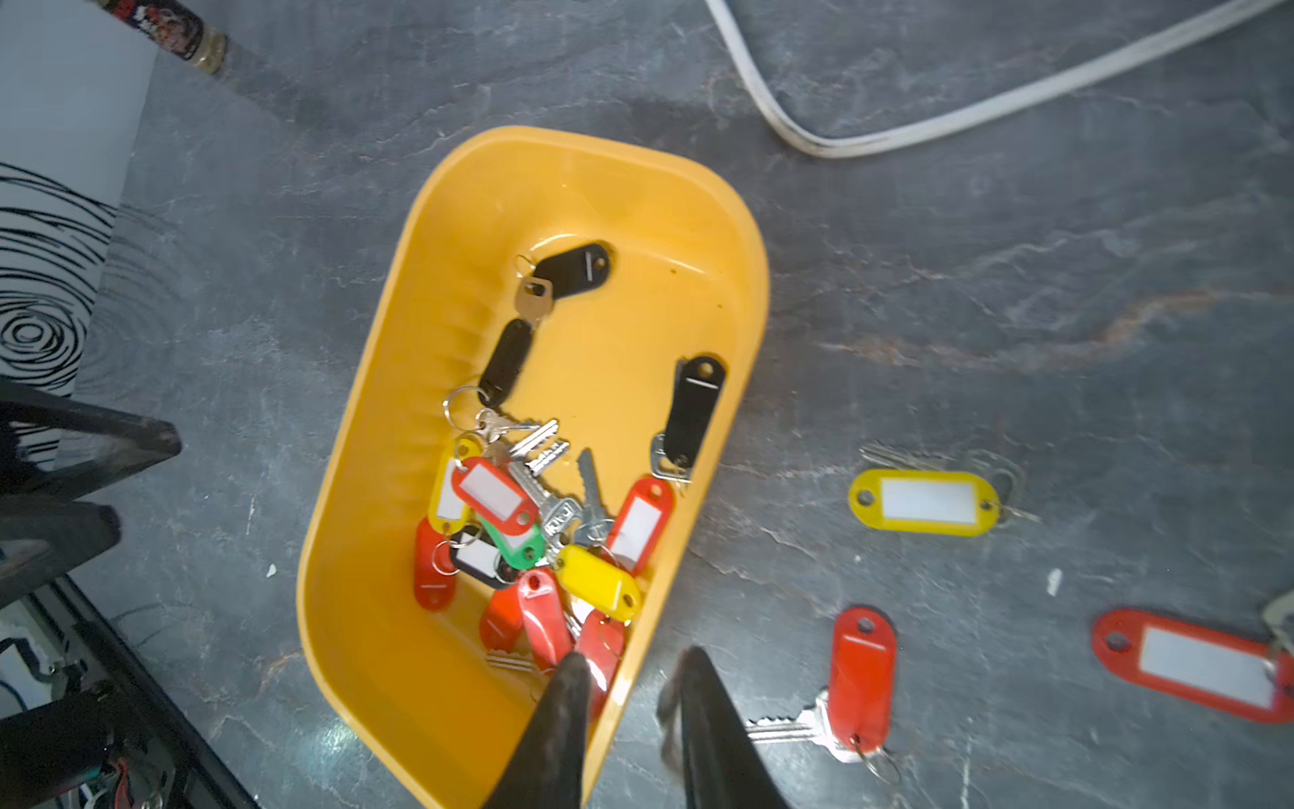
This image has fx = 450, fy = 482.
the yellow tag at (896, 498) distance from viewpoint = 0.176 meters.
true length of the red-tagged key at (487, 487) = 0.047 meters.
